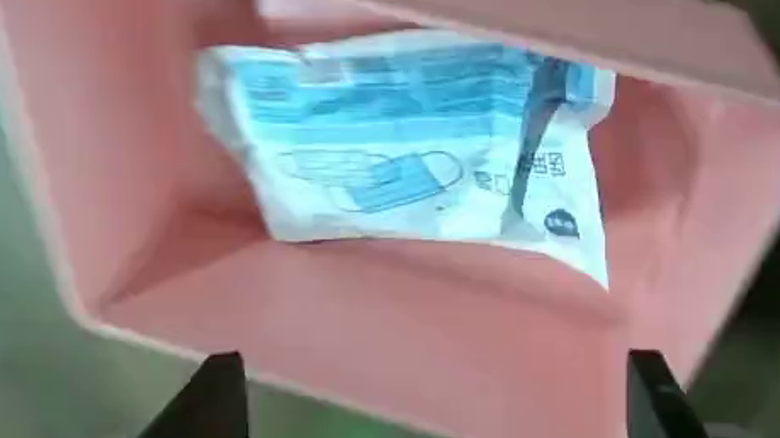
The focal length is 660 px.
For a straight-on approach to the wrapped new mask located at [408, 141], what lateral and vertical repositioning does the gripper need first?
Left 2.9 centimetres, up 2.4 centimetres.
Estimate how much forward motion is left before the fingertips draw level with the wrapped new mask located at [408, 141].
~19.5 centimetres.
